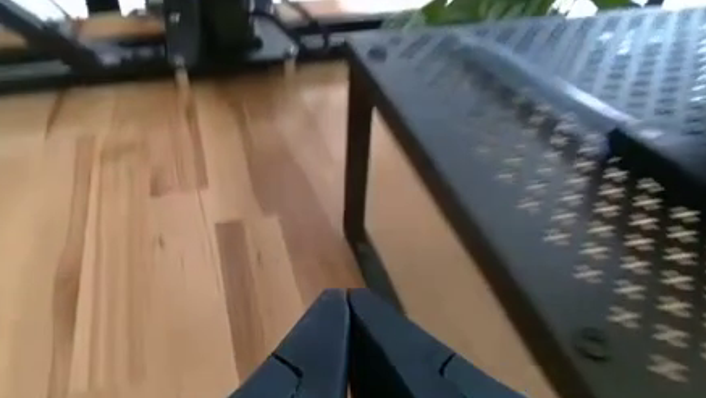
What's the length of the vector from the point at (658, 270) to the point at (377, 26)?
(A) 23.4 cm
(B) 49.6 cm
B
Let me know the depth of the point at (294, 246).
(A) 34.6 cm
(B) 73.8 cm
A
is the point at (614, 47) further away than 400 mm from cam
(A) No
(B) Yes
A
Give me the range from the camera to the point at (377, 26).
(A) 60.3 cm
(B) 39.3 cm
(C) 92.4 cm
A
